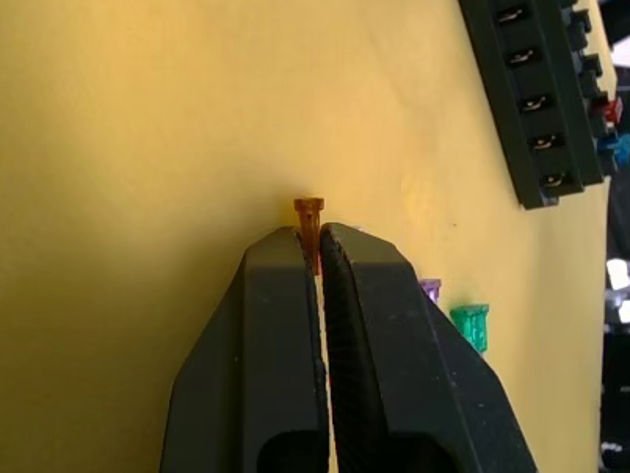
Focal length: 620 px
**What is the depth value of pixel (254, 205)? Use a full sentence.**
The camera sees pixel (254, 205) at a depth of 3.9 inches.

**Could you figure out which of pixel (503, 191) and pixel (188, 165) is farther away? Use a full sentence.**
For pixel (503, 191) versus pixel (188, 165), the deeper object is pixel (503, 191).

**Distance of pixel (215, 149) from the lens? Use a full sentence.**
Along the camera's viewing axis, pixel (215, 149) is 3.7 inches out.

**distance from camera to pixel (453, 52)? Use a full sentence.**
Pixel (453, 52) sits 7.7 inches from the camera.

